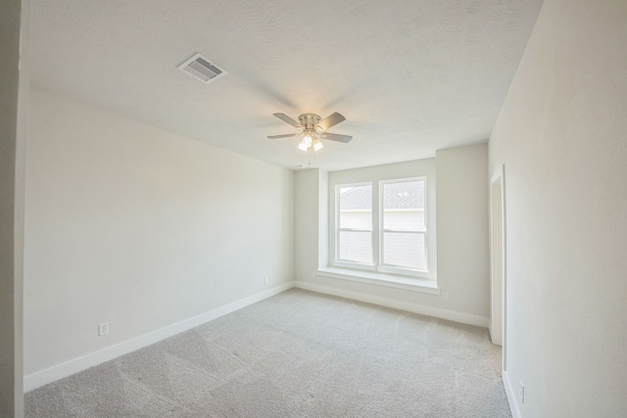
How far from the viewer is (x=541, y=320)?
4.42ft

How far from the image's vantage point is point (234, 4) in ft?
4.25

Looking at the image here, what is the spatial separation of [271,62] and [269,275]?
12.4 ft

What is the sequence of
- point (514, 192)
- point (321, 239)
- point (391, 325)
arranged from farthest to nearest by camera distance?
point (321, 239)
point (391, 325)
point (514, 192)

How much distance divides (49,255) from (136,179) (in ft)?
3.30

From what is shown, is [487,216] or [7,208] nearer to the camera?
[7,208]

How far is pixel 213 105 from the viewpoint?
2.36 metres

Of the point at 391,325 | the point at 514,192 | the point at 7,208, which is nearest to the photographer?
the point at 7,208

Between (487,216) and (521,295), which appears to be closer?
(521,295)

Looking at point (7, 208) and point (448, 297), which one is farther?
point (448, 297)

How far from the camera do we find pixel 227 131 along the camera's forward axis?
10.00 ft

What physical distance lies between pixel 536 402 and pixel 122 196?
376cm

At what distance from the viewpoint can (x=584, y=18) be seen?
91 cm

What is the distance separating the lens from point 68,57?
172 centimetres

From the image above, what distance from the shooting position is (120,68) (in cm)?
183

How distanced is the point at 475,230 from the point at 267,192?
3.41 m

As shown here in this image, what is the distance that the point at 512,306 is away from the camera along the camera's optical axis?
194cm

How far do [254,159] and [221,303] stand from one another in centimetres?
240

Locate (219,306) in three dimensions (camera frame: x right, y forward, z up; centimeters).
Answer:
(-139, 371, -145)

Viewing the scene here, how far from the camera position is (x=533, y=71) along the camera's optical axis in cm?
145

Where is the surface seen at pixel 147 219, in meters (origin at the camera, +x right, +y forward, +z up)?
(-1.92, 2.89, -0.12)

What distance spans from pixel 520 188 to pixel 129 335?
3.88 metres

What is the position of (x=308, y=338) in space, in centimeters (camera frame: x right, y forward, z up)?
(-7, 311, -161)
